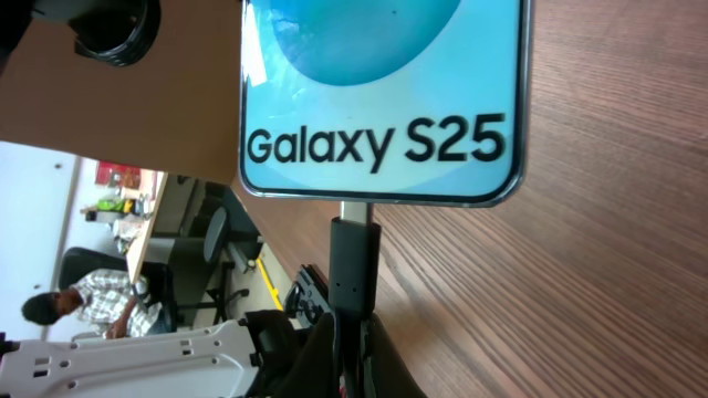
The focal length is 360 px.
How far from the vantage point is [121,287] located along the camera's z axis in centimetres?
215.1

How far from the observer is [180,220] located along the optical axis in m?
2.50

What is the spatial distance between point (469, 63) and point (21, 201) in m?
2.70

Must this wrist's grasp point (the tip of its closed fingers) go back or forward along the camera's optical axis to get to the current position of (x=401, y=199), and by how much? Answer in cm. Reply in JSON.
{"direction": "back", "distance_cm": 2.1}

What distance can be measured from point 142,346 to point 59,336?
2708 mm

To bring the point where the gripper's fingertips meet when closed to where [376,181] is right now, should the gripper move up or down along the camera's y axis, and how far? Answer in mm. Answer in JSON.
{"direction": "up", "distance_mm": 38}

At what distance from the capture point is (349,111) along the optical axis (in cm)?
8.1

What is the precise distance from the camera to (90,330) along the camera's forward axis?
224.2 centimetres

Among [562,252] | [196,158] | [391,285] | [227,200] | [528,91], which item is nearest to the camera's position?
[528,91]

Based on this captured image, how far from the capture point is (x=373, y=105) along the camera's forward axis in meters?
0.08

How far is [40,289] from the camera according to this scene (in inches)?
87.99

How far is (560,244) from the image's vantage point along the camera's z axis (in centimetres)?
31.6

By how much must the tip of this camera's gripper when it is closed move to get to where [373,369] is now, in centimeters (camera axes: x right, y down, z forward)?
(0.4, -0.4, -3.1)

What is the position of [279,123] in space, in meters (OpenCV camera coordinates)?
(-0.018, -0.019, 0.091)

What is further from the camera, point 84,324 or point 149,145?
point 84,324

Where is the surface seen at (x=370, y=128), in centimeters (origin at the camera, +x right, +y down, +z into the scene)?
(0.4, -1.5, 7.8)

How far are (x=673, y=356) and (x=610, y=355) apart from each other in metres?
0.04

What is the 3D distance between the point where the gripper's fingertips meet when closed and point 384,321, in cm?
38.6

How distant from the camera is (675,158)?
0.872 ft

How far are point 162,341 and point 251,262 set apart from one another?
2.15 meters

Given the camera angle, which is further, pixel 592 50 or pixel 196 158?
pixel 196 158

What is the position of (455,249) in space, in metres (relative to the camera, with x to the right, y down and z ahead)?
(0.115, 0.057, 0.395)

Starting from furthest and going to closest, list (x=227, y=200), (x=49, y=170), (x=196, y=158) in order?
1. (x=49, y=170)
2. (x=227, y=200)
3. (x=196, y=158)

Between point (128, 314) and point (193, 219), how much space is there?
69.9 cm

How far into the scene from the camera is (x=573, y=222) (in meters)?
0.31

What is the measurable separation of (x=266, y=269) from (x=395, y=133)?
2.24 meters

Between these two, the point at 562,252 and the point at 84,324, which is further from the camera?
the point at 84,324
